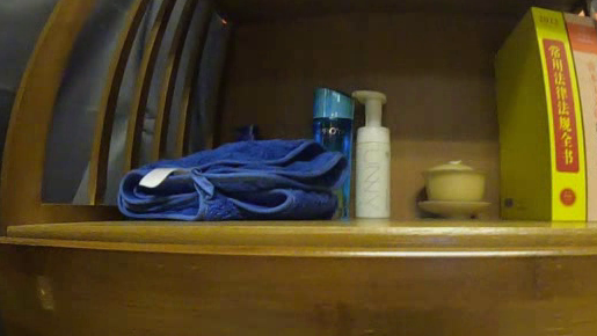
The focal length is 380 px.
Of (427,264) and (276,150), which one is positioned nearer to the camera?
(427,264)

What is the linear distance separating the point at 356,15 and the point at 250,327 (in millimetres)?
573

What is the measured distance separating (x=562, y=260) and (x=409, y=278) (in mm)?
65

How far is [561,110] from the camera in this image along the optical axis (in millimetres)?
308

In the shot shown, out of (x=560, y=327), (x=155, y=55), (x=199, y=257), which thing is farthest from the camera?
(x=155, y=55)

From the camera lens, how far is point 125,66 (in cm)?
37.1

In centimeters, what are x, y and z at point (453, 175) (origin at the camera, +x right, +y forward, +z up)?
(17.2, 40.0, -0.6)

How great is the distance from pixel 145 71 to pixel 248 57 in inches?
9.14

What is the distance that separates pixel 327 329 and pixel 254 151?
22.0 centimetres

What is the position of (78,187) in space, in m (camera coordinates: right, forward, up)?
(-0.543, 0.816, -0.019)

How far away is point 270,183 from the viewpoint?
27.8cm

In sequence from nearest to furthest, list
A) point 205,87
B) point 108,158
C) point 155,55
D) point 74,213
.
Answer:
point 74,213
point 108,158
point 155,55
point 205,87

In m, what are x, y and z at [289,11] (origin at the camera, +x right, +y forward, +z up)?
(-0.032, 0.587, 0.301)

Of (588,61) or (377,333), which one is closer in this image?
(377,333)

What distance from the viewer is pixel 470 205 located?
0.40 meters

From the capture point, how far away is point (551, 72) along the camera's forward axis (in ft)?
1.05

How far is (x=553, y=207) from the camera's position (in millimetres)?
292

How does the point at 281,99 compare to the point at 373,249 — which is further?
the point at 281,99

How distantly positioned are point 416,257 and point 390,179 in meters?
0.37

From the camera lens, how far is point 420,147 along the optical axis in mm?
500

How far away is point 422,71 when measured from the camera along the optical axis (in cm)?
52.6

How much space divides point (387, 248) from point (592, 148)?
29.6cm

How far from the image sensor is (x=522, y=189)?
37.4cm
